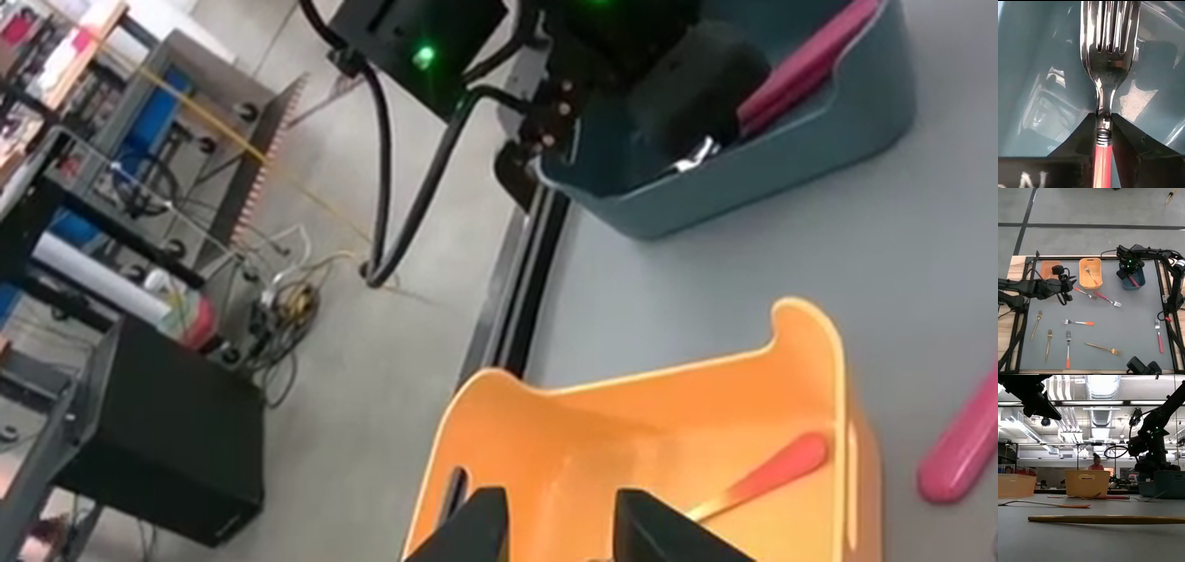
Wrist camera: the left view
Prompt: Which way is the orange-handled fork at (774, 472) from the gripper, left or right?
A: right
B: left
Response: A

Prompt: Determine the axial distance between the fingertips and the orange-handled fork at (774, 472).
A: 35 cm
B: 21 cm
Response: B

